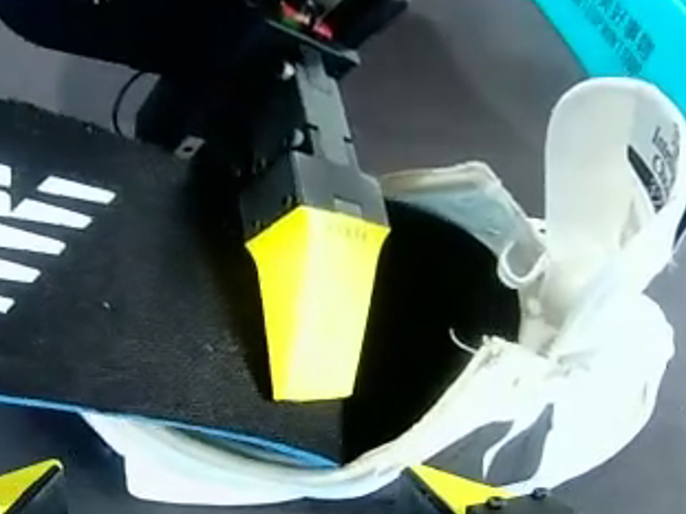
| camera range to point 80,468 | 16.8 cm |
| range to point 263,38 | 10.9 cm |
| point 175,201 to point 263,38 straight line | 5.0 cm |
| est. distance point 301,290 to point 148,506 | 14.6 cm |
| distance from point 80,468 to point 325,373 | 14.9 cm |
